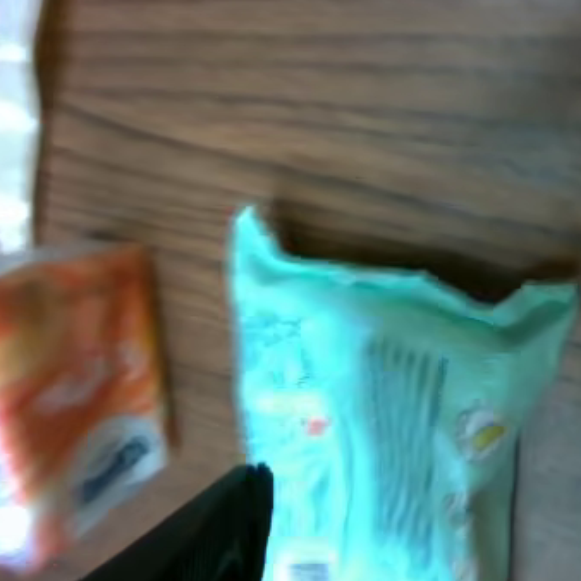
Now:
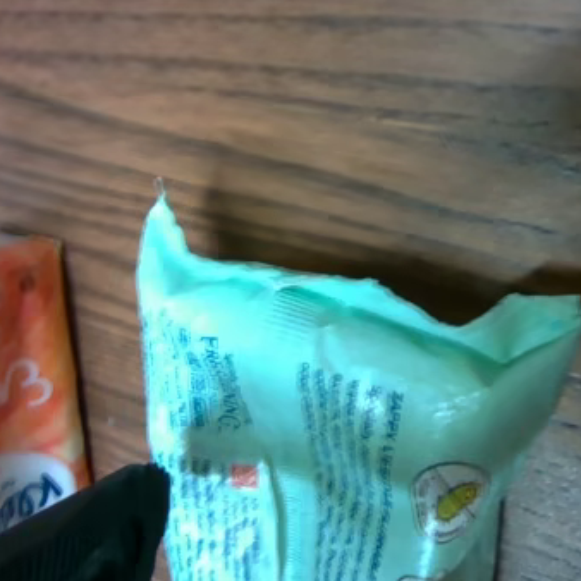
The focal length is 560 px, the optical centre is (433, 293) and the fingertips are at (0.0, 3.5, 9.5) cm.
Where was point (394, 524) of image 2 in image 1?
[439, 456]
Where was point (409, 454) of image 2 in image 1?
[450, 404]
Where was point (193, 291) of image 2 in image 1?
[279, 285]
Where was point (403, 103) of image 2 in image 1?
[430, 132]
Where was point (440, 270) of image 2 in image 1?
[465, 260]
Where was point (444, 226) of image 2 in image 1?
[466, 226]
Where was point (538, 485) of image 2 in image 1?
[545, 423]
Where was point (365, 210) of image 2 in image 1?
[402, 215]
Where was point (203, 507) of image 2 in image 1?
[283, 452]
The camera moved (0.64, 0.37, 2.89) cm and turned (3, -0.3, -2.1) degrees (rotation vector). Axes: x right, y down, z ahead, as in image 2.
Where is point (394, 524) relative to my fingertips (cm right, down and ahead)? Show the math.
In image 1: (439, 456)
Lens distortion: small
Without the rotation = (439, 456) rotated by (-3, 0.3, 2.1) degrees = (435, 488)
Parallax in x = 435 − 394 = 41 px
Pixels from centre = 435 − 433 = 2 px
Depth = (focal length × move right − pixels from centre × move ahead) ÷ parallax = (560 × 0.64 − 2 × 2.89) ÷ 41 = (358.4 − 5.78) ÷ 41 = 352.62 ÷ 41 = 8.6 cm
Right of the camera = (x − centre x) × depth ÷ focal length = (394 − 433) × 8.6 ÷ 560 = -0.6 cm
Down from the camera = (y − centre y) × depth ÷ focal length = (524 − 293) × 8.6 ÷ 560 = 3.5 cm
Offset = (right, down, depth) − fingertips = (-0.6, 3.5, 8.6) − (0.0, 3.5, 9.5) = (-0.6, 0.0, -0.9) cm
Would closing now pinch that exact spot? yes
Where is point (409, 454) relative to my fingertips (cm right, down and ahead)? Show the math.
In image 1: (450, 404)
Lens distortion: small
Without the rotation = (450, 404) rotated by (-3, 0.3, 2.1) degrees = (448, 435)
Parallax in x = 448 − 409 = 39 px
Pixels from centre = 448 − 433 = 15 px
Depth = (focal length × move right − pixels from centre × move ahead) ÷ parallax = (560 × 0.64 − 15 × 2.89) ÷ 39 = (358.4 − 43.35) ÷ 39 = 315.05 ÷ 39 = 8.1 cm
Right of the camera = (x − centre x) × depth ÷ focal length = (409 − 433) × 8.1 ÷ 560 = -0.3 cm
Down from the camera = (y − centre y) × depth ÷ focal length = (454 − 293) × 8.1 ÷ 560 = 2.3 cm
Offset = (right, down, depth) − fingertips = (-0.3, 2.3, 8.1) − (0.0, 3.5, 9.5) = (-0.3, -1.2, -1.4) cm
Would closing now pinch that exact spot? maybe
